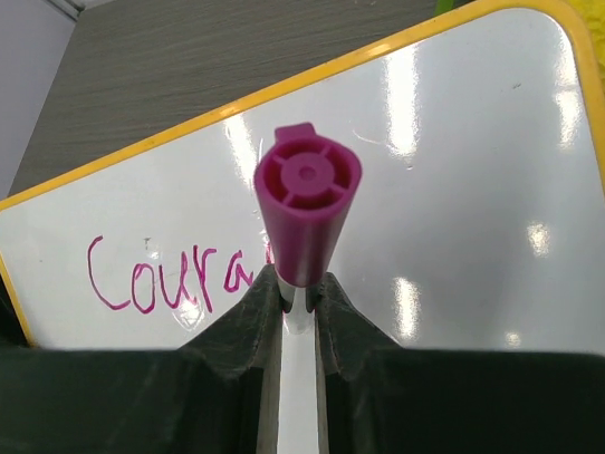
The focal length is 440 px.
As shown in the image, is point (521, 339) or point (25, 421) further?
point (521, 339)

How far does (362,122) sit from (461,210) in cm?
5.0

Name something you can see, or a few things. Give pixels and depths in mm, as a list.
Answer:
- marker [306,200]: 60 mm

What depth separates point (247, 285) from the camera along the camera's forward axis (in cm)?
21.1

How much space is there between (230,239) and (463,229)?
4.13 inches

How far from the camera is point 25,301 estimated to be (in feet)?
0.952

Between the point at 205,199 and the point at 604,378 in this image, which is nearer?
the point at 604,378

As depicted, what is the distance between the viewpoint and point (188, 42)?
0.527 meters

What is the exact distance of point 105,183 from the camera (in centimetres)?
23.1

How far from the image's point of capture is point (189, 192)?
8.28 inches

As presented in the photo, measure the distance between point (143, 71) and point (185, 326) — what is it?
0.433m

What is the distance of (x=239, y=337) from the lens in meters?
0.086

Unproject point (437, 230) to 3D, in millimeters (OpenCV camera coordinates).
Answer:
(52, 1, 167)

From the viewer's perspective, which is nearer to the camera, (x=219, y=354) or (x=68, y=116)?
(x=219, y=354)

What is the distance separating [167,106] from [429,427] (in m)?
0.528

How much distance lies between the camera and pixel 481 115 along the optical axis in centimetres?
15.1

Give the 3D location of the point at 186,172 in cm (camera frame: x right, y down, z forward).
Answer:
(-5.5, -2.6, 20.8)

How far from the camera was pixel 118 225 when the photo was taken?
23.5cm
